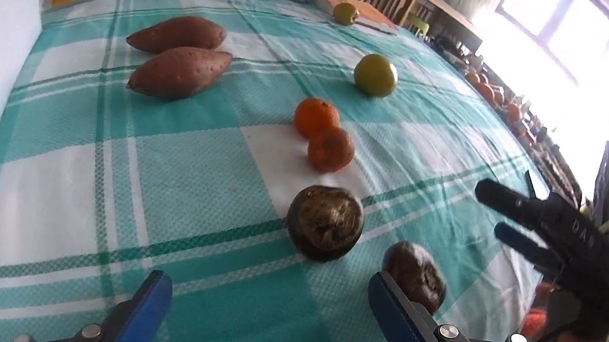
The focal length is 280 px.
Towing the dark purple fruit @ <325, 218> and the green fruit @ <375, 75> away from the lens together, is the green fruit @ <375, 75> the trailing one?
no

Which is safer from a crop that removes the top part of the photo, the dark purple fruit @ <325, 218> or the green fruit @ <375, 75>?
the dark purple fruit

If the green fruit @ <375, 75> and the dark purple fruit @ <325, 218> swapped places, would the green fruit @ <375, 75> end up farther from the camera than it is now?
no

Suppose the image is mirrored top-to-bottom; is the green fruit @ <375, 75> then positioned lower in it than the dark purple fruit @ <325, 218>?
yes

